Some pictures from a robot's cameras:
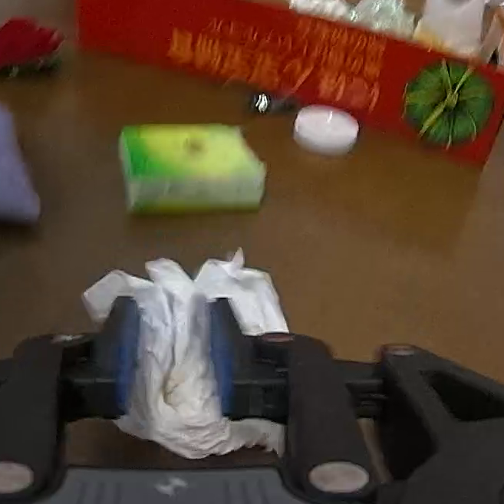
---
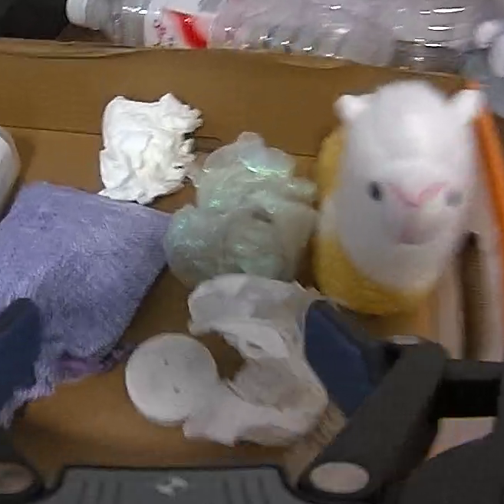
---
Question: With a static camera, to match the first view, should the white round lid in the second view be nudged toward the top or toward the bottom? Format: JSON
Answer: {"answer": "toward the top"}

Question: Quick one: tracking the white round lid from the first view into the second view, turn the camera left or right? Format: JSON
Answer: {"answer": "left"}

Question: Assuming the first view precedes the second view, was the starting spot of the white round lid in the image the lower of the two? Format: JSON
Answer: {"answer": "no"}

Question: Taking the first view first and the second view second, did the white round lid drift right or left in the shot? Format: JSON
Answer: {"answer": "left"}

